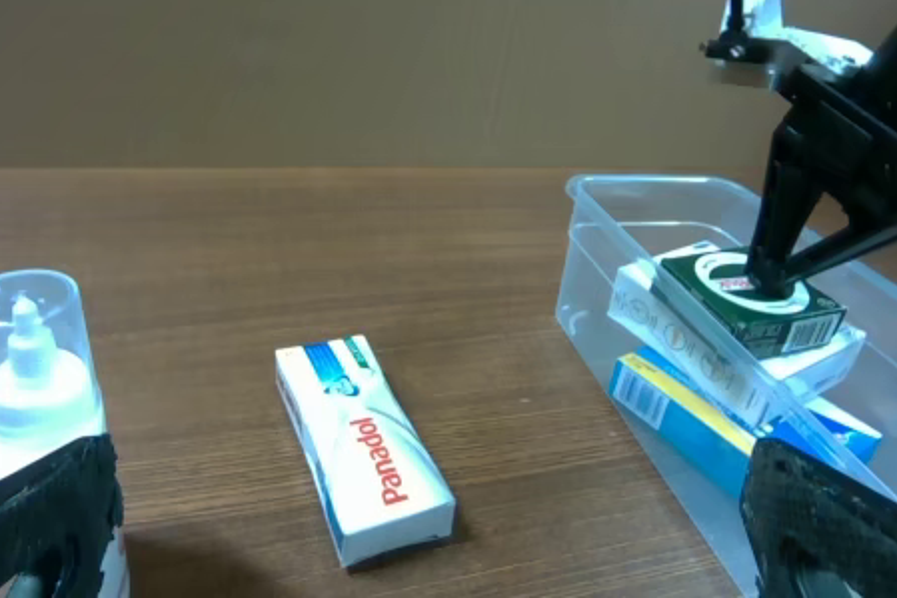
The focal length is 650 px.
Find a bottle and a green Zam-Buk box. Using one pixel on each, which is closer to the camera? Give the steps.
Bottle: pixel (22, 325), depth ≈ 18.2 cm
Green Zam-Buk box: pixel (778, 327), depth ≈ 30.9 cm
Depths: 18.2 < 30.9
Answer: bottle
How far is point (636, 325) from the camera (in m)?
0.346
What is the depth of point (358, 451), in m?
0.287
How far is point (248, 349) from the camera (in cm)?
38.2
